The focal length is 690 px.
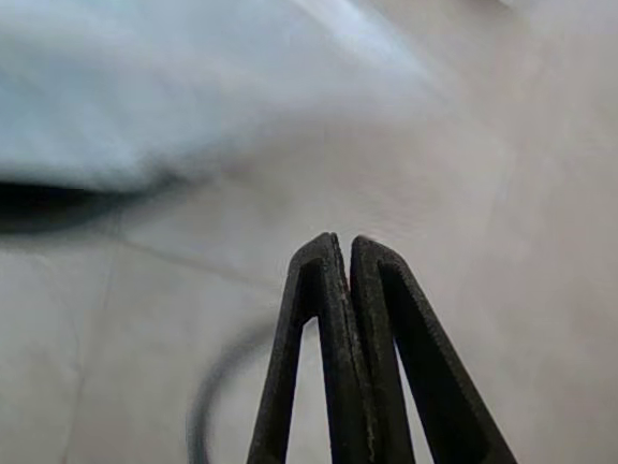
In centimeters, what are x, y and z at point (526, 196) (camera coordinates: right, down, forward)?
(17.4, -2.8, 56.9)

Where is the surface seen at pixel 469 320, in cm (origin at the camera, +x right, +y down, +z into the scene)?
(13.3, 7.5, 58.2)

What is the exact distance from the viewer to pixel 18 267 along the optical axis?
60.6cm

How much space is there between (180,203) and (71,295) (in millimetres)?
130

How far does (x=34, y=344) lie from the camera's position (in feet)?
2.008

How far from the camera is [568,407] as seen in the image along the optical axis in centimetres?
58.4

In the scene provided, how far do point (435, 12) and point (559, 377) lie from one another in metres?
0.315

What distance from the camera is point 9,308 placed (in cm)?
61.1

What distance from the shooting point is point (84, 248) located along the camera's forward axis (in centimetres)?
59.9

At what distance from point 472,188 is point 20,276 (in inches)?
15.62

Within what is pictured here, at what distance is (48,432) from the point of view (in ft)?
2.032

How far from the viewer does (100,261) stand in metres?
0.600

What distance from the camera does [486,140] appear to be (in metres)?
0.567

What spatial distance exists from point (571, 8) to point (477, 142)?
4.78 inches
